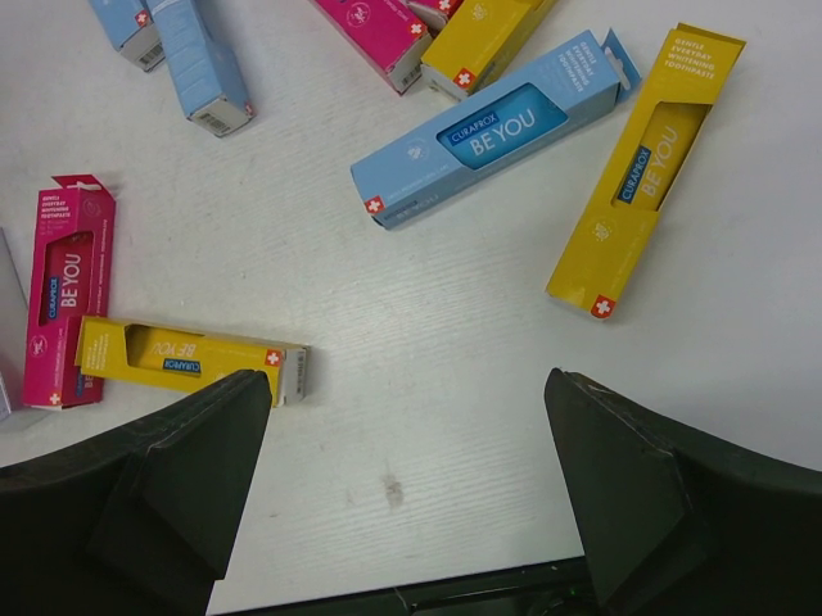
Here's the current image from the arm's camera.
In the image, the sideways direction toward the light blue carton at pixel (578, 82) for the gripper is right.
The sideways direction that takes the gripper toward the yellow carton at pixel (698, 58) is right.
